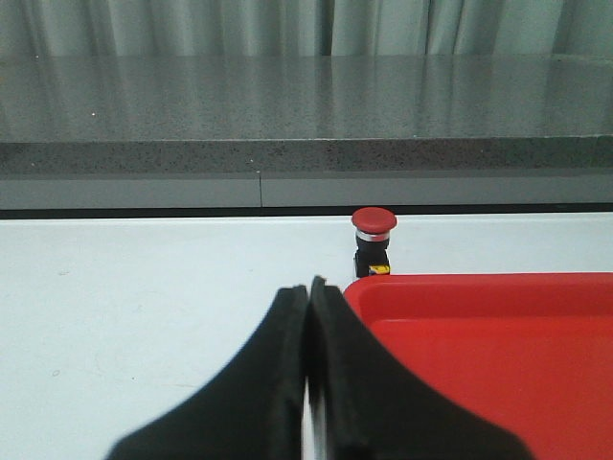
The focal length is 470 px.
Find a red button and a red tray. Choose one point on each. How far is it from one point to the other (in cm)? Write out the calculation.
Red button: at (375, 220), depth ≈ 39.3 cm
Red tray: at (515, 347), depth ≈ 36.4 cm
Difference in the image plane ≈ 14.1 cm
Depth difference = 39.3 - 36.4 = 2.9 cm
Distance = sqrt(difference in the image plane^2 + depth difference^2) = sqrt(14.1^2 + 2.9^2) = 14.4 cm
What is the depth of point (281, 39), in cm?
112.3
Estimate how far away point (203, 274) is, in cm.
45.9
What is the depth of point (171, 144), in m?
0.525
